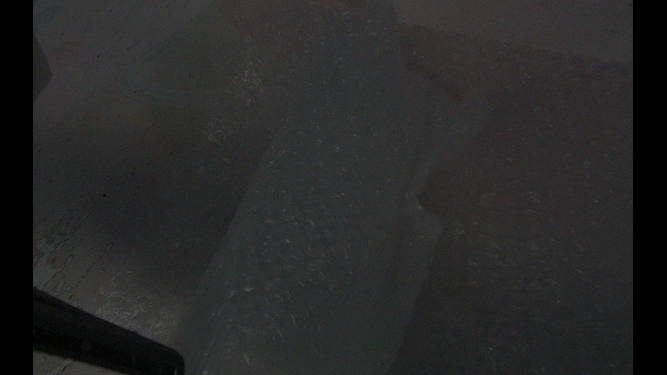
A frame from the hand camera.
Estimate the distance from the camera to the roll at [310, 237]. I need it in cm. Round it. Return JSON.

{"estimate_cm": 14}

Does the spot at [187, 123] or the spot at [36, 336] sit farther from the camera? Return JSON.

{"estimate": "spot at [187, 123]"}

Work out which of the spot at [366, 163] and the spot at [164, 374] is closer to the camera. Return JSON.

{"estimate": "spot at [164, 374]"}

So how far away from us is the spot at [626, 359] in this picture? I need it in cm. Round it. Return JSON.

{"estimate_cm": 17}

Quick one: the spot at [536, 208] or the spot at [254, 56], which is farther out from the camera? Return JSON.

{"estimate": "spot at [254, 56]"}

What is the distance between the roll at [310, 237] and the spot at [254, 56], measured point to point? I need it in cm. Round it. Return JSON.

{"estimate_cm": 22}

